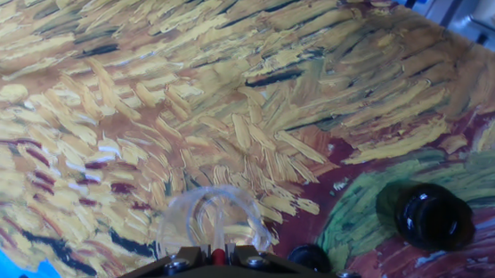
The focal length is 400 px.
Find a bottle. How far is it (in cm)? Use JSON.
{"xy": [432, 217], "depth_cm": 31.1}
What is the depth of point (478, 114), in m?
0.402
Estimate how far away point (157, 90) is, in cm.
44.0
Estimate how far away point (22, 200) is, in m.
0.453
